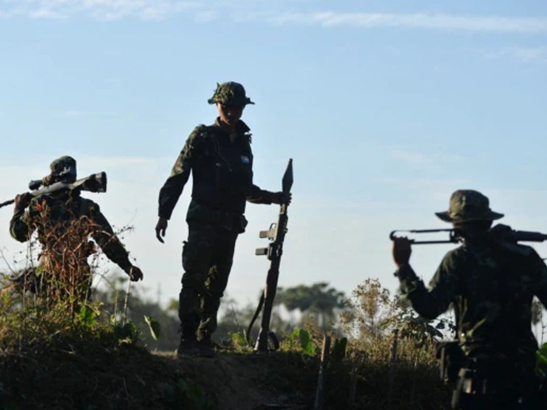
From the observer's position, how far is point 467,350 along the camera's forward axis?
8.68 metres

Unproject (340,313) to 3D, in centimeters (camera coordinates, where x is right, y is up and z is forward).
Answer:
(73, -118, 1298)

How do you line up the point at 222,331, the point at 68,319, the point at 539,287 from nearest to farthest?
the point at 539,287 → the point at 68,319 → the point at 222,331

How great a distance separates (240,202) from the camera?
11.7 m

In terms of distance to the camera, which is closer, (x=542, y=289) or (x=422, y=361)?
(x=542, y=289)

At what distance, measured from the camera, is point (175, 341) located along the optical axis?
45.5m

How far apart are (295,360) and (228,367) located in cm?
79

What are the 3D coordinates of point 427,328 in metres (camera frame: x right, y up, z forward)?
(1.63, -1.31, 12.67)

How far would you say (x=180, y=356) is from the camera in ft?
37.0

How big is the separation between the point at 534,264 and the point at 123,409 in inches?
141

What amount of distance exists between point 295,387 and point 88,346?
221 cm

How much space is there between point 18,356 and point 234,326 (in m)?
32.3

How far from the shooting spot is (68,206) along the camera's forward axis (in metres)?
11.6

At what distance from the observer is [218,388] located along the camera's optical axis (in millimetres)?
10944

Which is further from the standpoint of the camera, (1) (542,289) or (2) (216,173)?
(2) (216,173)

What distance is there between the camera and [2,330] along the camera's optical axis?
9713mm

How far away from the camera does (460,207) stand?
8814 millimetres

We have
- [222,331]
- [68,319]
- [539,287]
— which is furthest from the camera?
[222,331]

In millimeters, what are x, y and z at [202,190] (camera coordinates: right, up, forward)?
(-679, 144, 11449)

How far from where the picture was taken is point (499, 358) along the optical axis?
8606 millimetres

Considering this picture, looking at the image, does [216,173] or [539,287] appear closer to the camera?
[539,287]

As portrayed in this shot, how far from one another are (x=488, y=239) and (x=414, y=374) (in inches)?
122

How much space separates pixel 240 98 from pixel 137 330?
249 cm
